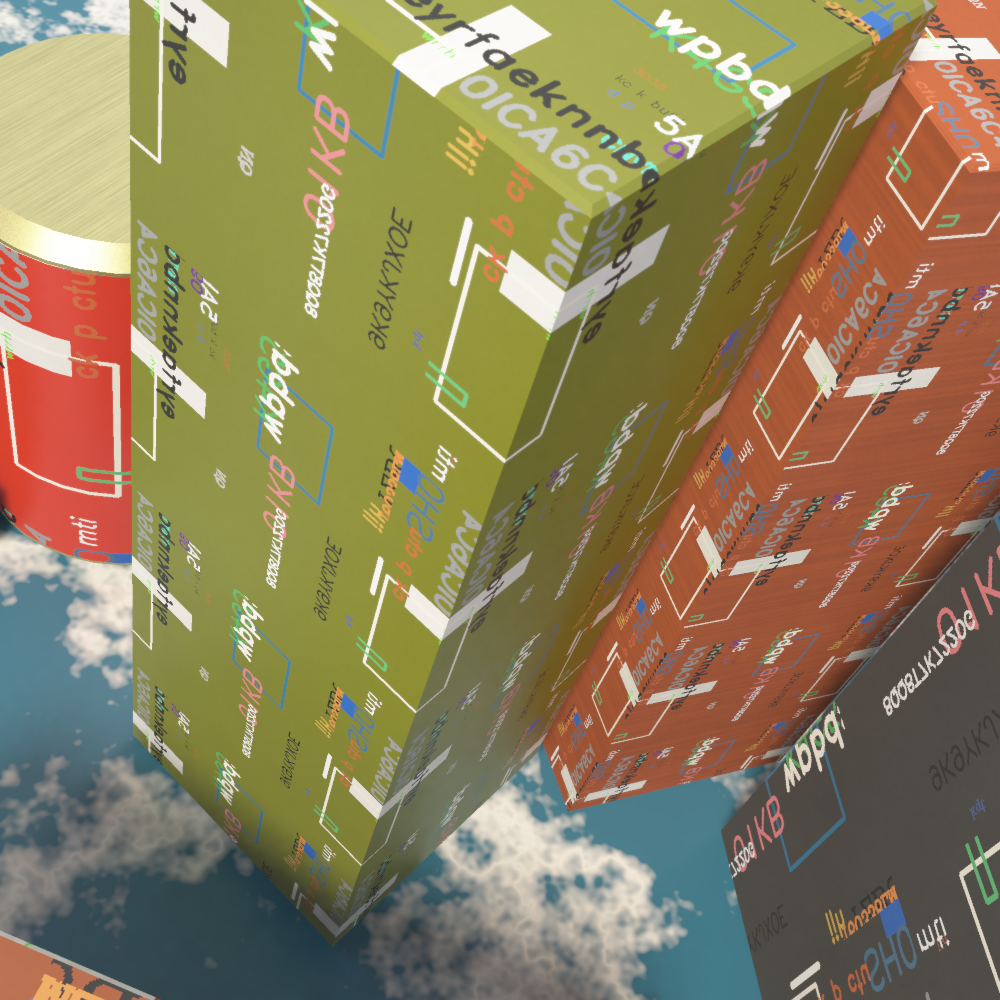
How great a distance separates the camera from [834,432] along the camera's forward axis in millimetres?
211

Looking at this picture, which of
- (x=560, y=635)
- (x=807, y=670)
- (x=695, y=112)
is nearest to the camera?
(x=695, y=112)

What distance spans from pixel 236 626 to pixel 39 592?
115 mm

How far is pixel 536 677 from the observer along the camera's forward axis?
26.2 cm

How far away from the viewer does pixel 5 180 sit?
0.842 ft

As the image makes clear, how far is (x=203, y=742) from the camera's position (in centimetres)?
28.0

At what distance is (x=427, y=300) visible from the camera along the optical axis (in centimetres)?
14.9

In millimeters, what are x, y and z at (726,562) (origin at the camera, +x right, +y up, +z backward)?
(41, -11, -237)

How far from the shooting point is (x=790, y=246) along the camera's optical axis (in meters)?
0.19

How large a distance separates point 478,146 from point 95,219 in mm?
147

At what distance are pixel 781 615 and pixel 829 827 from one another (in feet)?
0.16

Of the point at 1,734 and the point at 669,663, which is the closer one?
the point at 669,663

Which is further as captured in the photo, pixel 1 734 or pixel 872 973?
pixel 1 734

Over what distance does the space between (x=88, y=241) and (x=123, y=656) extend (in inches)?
4.47

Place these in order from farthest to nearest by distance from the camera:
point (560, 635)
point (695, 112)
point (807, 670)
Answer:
point (807, 670)
point (560, 635)
point (695, 112)

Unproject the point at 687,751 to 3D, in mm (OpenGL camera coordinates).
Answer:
(45, -60, -315)

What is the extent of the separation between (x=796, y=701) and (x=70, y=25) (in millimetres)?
341

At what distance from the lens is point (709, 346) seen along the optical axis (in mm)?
192

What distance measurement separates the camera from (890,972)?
253 millimetres

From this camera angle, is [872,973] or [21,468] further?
[21,468]

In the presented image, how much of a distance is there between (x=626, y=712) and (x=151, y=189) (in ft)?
0.51

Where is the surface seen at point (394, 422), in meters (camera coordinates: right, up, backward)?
(-0.013, 0.010, -0.167)

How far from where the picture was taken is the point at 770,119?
0.15 m
